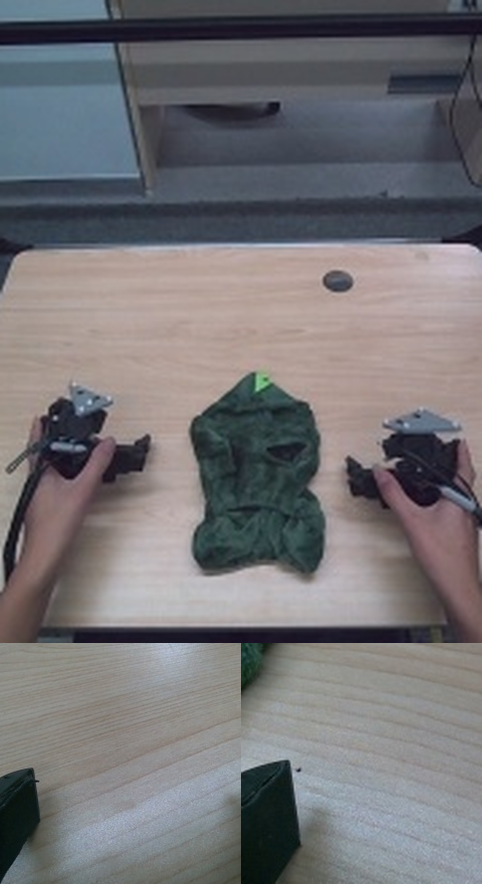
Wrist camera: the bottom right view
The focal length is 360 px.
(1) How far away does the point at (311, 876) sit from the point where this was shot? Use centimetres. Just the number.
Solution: 10
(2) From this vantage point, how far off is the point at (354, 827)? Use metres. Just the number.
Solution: 0.10
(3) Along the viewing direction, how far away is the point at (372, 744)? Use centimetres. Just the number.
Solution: 11
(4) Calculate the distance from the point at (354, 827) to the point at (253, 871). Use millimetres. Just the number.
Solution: 32
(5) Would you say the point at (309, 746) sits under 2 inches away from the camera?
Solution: No
